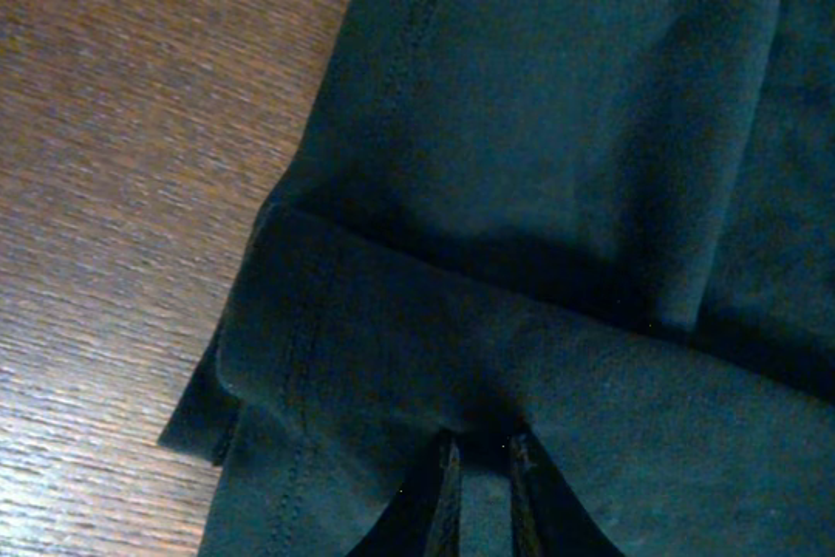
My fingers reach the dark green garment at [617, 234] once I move 2.9 centimetres right, 3.2 centimetres up and 3.4 centimetres forward.
